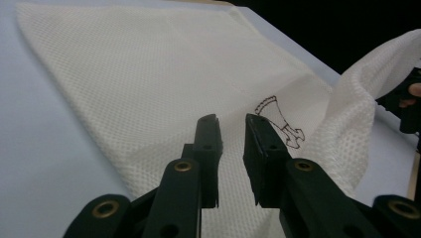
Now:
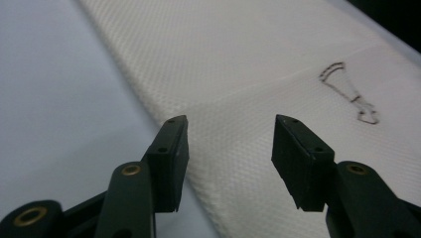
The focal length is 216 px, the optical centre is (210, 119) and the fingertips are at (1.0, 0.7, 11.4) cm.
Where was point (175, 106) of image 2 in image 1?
[127, 150]
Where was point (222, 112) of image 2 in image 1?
[169, 150]
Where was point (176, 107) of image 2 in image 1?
[128, 150]
